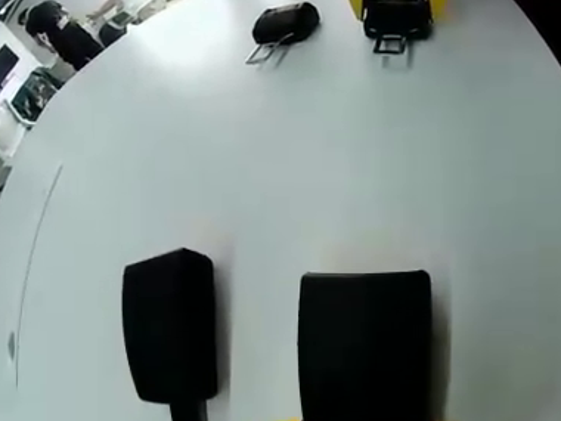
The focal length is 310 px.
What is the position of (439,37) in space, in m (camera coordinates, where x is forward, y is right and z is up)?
(0.194, 0.108, 0.141)

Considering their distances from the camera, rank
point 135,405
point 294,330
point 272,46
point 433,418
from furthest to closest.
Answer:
1. point 272,46
2. point 135,405
3. point 294,330
4. point 433,418

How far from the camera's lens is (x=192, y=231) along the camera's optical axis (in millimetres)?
190

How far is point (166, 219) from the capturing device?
0.675ft

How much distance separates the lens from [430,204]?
13.9 centimetres

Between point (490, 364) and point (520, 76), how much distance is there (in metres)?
0.187

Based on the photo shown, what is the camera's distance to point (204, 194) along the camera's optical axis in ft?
0.656

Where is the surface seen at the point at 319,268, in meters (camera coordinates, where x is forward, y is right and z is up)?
(0.147, 0.019, -0.027)

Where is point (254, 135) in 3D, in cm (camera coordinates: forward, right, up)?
(20.6, -1.9, 5.0)

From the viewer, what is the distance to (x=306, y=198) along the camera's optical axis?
167 mm

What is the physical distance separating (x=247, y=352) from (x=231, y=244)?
0.059 m

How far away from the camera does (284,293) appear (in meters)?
0.148

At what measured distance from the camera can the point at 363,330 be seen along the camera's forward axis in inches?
3.75

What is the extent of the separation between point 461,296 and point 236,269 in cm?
11.3

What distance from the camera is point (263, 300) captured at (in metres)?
0.151

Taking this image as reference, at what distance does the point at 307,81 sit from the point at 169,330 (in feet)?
0.588

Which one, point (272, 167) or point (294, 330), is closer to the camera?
point (294, 330)

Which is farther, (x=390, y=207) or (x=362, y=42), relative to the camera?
(x=362, y=42)

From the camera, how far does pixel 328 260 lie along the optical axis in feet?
0.480

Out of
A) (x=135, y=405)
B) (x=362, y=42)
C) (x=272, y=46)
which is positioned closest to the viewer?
(x=135, y=405)

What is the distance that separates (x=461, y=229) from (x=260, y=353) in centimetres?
11.3

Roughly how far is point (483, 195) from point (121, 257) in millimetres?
236

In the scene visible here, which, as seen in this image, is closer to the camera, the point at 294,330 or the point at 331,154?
the point at 294,330
